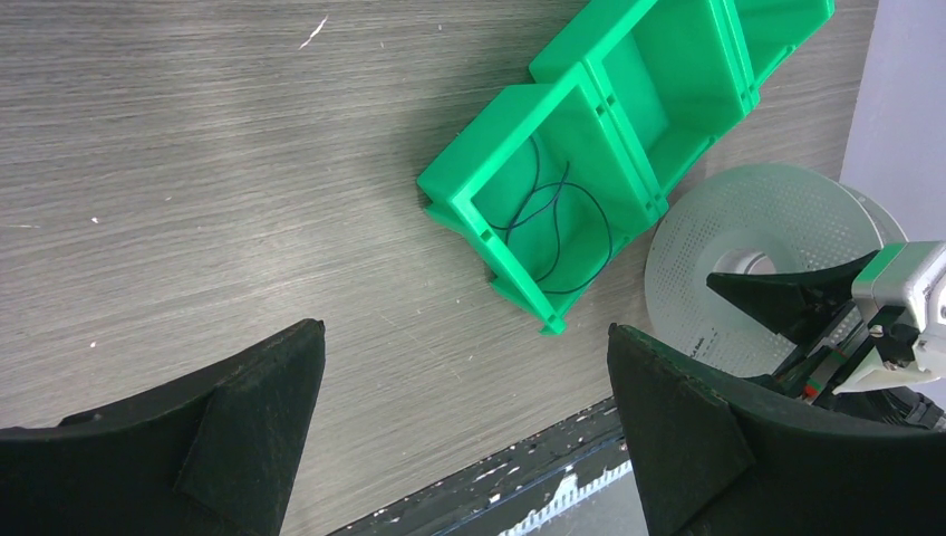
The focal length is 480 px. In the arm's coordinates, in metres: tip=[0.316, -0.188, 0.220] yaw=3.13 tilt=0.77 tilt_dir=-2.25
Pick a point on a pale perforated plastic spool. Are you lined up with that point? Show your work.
Pale perforated plastic spool: pixel (770, 209)
Going straight down, the gripper lands at: (310, 222)
Gap right in the image ~ 0.345 m
Gap up in the image ~ -0.005 m, after correcting for the viewing angle (in raw pixels, the point is above the landing spot)
Image right, in the arm's axes = (cos(yaw), sin(yaw)) = (cos(3.13), sin(3.13)) = (-1.000, 0.012)
Image up, in the arm's axes = (-sin(yaw), cos(yaw)) = (-0.012, -1.000)
Move = gap right * image right + gap up * image up = 0.345 * (-1.000, 0.012) + (-0.005) * (-0.012, -1.000) = (-0.345, 0.009) m
New position = tip + move = (0.316, -0.188) + (-0.345, 0.009) = (-0.029, -0.179) m
Distance to move = sqrt((-0.345)**2 + 0.009**2) = 0.345 m
Lined up (within 0.02 m)? 0.345 >= 0.02, so no
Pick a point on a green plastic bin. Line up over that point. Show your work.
Green plastic bin: pixel (478, 181)
Going straight down, the gripper lands at: (310, 222)
Gap right in the image ~ 0.079 m
Gap up in the image ~ 0.030 m
Image right, in the arm's axes = (cos(yaw), sin(yaw)) = (cos(3.13), sin(3.13)) = (-1.000, 0.012)
Image up, in the arm's axes = (-sin(yaw), cos(yaw)) = (-0.012, -1.000)
Move = gap right * image right + gap up * image up = 0.079 * (-1.000, 0.012) + 0.030 * (-0.012, -1.000) = (-0.079, -0.029) m
New position = tip + move = (0.316, -0.188) + (-0.079, -0.029) = (0.237, -0.217) m
Distance to move = sqrt((-0.079)**2 + (-0.029)**2) = 0.084 m
Lined up before the move (within 0.02 m)? 0.084 >= 0.02, so no
